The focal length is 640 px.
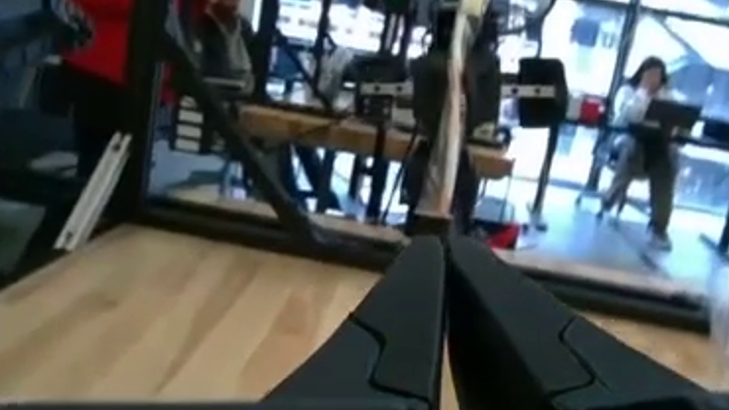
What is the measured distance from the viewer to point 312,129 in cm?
173.0

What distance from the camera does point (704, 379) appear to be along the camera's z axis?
2.031ft

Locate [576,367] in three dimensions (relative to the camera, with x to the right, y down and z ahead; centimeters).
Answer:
(2.1, 1.6, 6.4)

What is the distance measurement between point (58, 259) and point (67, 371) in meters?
0.208

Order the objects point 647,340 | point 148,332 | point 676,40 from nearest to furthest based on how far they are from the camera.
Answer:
point 148,332 → point 647,340 → point 676,40

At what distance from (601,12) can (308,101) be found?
9.765 feet

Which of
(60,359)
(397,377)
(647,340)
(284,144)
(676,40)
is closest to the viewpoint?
(397,377)

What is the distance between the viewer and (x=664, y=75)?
4126 mm

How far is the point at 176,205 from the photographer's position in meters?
0.814

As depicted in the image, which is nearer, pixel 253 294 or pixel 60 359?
pixel 60 359

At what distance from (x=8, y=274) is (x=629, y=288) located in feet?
2.213

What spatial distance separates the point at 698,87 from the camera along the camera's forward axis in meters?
4.250

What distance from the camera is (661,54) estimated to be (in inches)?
166.49

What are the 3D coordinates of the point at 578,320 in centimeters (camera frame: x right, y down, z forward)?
(2.5, 1.3, 7.5)

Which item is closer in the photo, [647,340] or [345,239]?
[647,340]

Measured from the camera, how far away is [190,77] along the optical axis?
0.731 meters

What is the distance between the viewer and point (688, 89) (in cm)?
426.9

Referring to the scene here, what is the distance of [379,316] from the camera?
0.076 metres

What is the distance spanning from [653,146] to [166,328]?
12.848 ft

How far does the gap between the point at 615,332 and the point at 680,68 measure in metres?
4.166

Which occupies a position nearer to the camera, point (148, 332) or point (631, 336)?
point (148, 332)

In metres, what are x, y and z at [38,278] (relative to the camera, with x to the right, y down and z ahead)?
(-0.300, 0.067, 0.607)

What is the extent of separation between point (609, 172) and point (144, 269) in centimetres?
382.9
